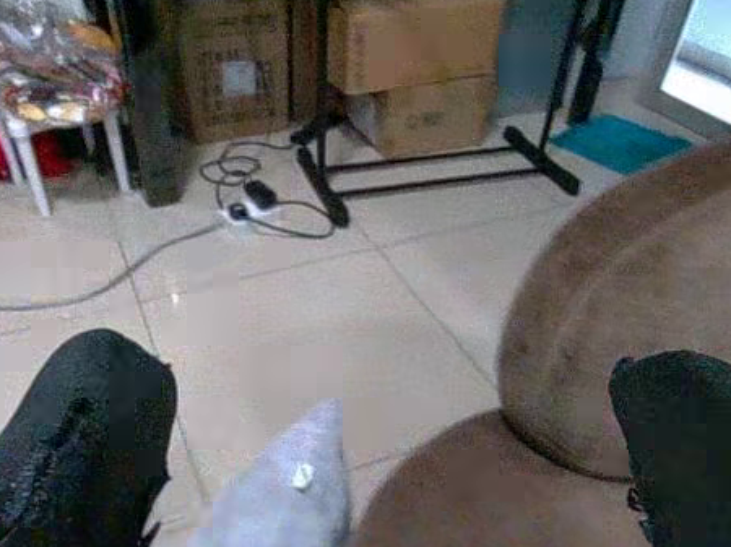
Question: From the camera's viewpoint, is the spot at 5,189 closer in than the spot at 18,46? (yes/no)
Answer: no

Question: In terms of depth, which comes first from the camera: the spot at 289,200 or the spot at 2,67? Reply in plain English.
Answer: The nearer to the camera, of the spot at 289,200 and the spot at 2,67, is the spot at 2,67.

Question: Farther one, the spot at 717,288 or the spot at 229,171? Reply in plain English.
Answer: Checking the spot at 717,288 against the spot at 229,171, the farther from the camera turns out to be the spot at 229,171.

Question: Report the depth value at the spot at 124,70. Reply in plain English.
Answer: The spot at 124,70 is at a depth of 1.50 meters.

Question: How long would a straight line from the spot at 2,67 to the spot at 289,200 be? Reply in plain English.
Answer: Measured in 3D, the distance from the spot at 2,67 to the spot at 289,200 is 0.70 meters.

